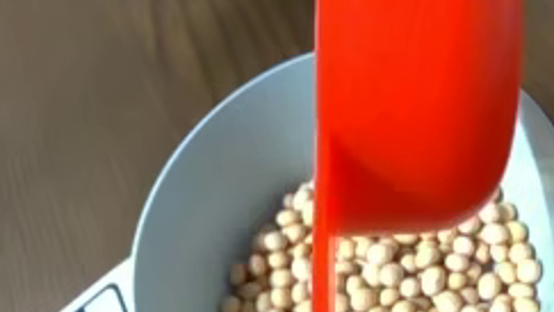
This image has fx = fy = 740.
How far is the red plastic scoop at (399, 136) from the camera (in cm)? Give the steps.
Actual span ≈ 2.8 cm
Endpoints: (319, 136), (512, 138)
Span in the image = √((512 - 319)² + (138 - 136)²) = 193 px
Distance from the camera = focal length · actual span / span in the image = 740 · 2.8 / 193 = 10.7 cm
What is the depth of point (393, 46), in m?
0.099
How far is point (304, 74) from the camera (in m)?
0.228
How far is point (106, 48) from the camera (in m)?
0.406
